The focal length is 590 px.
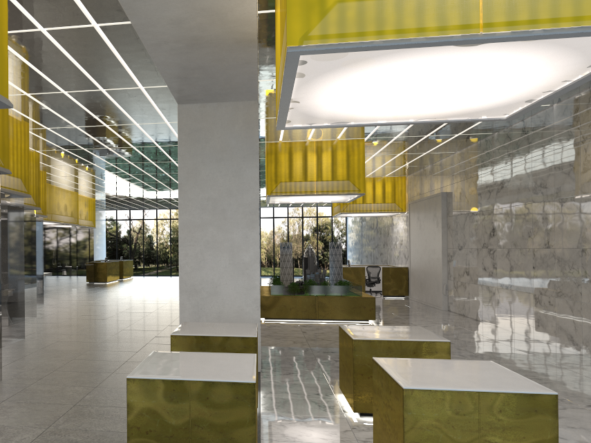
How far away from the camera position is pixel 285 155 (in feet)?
65.2

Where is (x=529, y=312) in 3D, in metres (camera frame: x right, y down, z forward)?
(6.05, 2.48, 17.78)

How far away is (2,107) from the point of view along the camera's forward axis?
5.39m

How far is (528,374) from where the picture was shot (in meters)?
12.7

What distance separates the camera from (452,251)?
79.5 feet

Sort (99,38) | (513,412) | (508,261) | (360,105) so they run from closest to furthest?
(513,412)
(360,105)
(99,38)
(508,261)

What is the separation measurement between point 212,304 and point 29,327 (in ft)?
27.1

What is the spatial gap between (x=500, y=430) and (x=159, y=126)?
12811 mm

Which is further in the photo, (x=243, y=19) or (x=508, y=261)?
(x=508, y=261)

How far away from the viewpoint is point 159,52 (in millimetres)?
8659

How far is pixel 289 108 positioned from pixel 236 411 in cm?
371

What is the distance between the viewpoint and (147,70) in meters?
11.2

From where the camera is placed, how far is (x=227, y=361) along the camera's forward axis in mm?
6697

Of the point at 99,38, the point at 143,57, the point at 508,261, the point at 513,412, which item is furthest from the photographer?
the point at 508,261

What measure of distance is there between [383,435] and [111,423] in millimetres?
3590

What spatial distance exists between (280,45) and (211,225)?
5.55 meters

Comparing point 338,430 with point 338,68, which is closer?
point 338,68

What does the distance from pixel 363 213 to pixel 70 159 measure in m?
15.7

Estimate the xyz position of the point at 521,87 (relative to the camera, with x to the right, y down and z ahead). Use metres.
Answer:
(2.33, -1.42, 7.18)

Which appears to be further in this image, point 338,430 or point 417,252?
point 417,252

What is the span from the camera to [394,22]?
17.5 feet

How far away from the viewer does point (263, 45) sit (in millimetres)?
10365

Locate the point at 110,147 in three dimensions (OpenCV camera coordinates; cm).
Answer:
(-614, -255, 1933)
